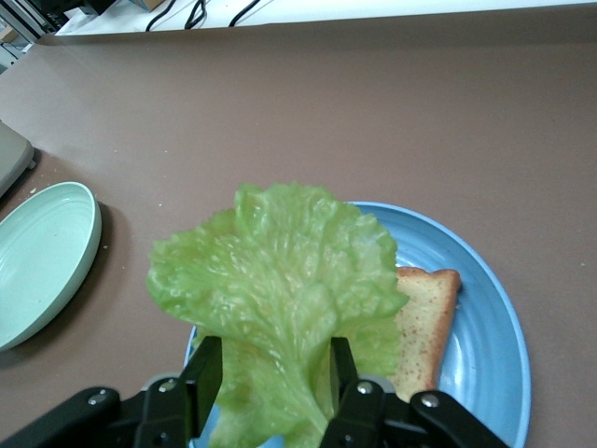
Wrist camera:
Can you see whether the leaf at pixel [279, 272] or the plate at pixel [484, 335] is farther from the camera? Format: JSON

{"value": "plate"}

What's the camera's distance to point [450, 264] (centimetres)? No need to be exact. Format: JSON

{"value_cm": 21}

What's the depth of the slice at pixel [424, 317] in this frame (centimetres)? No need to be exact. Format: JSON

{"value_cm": 19}

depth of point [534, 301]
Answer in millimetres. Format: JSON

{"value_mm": 202}

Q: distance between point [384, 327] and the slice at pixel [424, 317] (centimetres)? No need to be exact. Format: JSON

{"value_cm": 4}

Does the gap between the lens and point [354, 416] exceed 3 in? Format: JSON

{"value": true}

